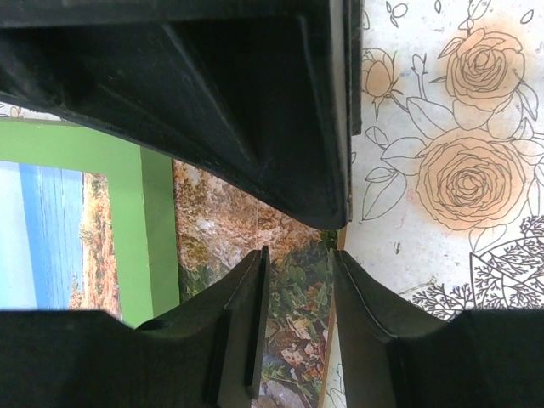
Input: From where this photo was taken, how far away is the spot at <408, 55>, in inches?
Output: 5.3
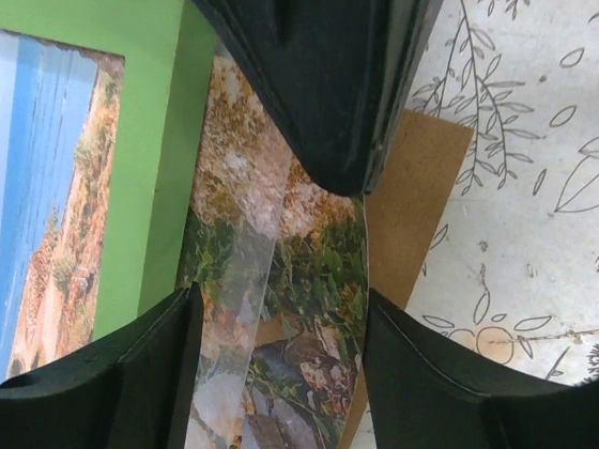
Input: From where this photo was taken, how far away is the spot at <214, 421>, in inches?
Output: 7.5
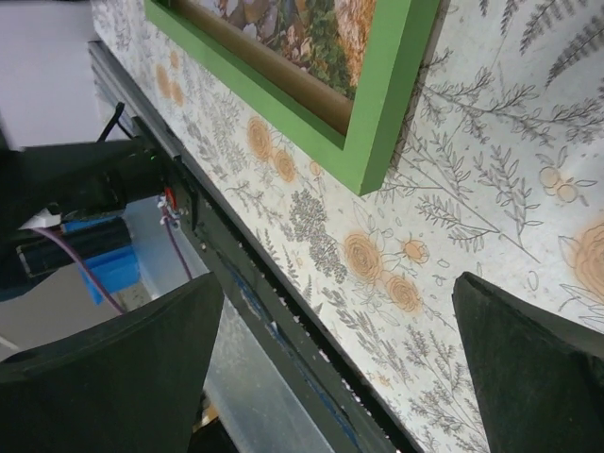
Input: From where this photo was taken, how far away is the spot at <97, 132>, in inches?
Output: 33.7
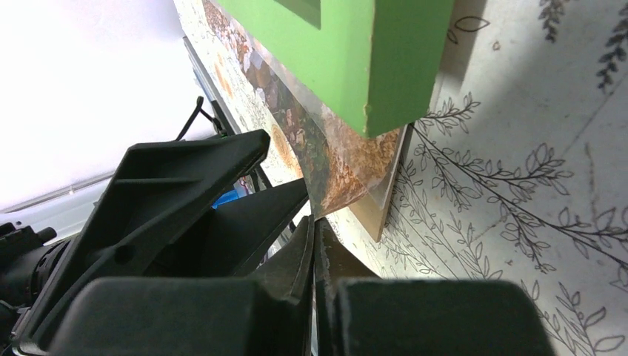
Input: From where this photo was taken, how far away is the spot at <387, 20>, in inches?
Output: 2.4
